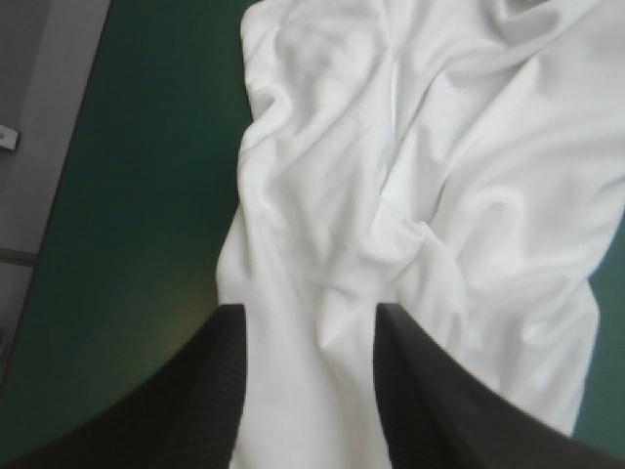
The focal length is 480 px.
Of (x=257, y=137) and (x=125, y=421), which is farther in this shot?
(x=257, y=137)

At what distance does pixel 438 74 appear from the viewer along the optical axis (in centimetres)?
28.9

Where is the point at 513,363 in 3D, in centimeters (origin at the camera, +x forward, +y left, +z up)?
(25.6, -10.8, -8.1)

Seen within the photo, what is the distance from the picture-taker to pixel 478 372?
25.8 centimetres

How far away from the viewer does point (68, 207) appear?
31.7cm

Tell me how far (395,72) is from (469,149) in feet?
0.209

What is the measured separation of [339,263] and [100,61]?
8.62 inches

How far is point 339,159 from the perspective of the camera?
27.8cm

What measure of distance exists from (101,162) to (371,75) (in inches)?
7.22

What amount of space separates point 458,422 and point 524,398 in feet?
0.700

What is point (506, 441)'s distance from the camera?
0.064 metres

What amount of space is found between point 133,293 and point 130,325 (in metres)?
0.019

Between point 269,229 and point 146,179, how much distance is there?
0.091 meters

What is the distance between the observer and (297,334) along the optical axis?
0.869 feet

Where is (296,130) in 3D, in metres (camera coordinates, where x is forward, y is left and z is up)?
(0.291, 0.007, 0.048)

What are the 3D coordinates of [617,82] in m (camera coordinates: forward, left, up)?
(0.271, -0.172, 0.071)

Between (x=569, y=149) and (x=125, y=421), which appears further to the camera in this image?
(x=569, y=149)

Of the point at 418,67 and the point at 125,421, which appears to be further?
the point at 418,67

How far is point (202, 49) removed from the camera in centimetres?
32.7

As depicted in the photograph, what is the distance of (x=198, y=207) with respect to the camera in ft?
0.993

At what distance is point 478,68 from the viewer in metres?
0.288
